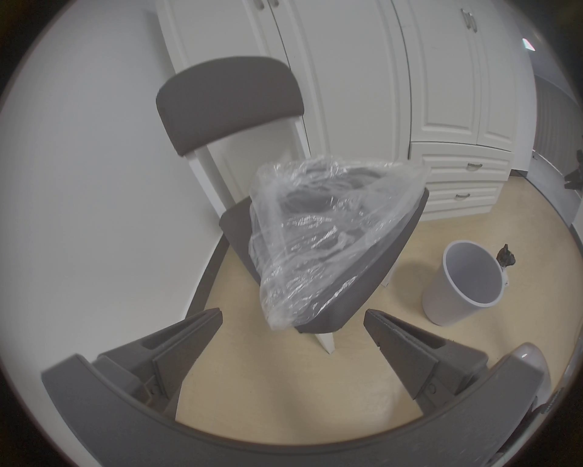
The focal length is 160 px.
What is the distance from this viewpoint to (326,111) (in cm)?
43.8

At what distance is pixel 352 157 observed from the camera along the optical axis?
1.772 feet

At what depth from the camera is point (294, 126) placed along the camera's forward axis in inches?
17.31

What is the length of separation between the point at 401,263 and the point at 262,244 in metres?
0.676

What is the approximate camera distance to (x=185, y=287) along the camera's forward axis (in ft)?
1.989

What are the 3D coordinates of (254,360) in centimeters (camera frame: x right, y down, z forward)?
(-13.5, 46.4, 47.2)

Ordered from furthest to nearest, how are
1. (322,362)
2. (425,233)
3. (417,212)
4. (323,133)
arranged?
(425,233) > (323,133) > (322,362) > (417,212)

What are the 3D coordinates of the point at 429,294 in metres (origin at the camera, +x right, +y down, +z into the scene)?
(0.500, 0.217, 0.428)

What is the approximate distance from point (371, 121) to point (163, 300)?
1.025 metres

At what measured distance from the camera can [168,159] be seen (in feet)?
1.860

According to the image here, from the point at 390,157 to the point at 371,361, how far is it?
735 mm

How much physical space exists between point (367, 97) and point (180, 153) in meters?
0.579

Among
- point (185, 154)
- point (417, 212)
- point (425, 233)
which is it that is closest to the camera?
point (417, 212)

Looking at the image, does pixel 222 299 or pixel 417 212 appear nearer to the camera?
pixel 417 212

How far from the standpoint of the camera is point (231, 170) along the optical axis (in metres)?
0.616

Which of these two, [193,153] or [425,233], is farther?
[425,233]

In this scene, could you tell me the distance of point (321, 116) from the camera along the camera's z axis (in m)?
0.452

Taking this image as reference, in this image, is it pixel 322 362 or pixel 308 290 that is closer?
pixel 308 290

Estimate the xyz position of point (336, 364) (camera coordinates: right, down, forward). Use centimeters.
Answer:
(14.8, 42.3, 40.8)

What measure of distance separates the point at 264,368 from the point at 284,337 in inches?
5.32

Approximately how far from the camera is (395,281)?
552 millimetres

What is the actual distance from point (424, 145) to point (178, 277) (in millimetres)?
1151

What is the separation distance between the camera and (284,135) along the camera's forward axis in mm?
506
